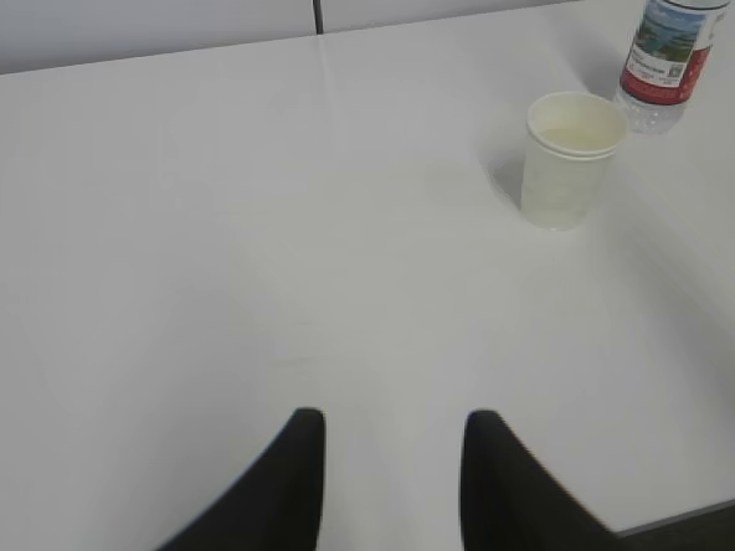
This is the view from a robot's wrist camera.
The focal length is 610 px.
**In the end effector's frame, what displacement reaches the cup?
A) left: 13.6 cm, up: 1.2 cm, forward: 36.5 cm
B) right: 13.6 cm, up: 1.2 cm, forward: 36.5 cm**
B

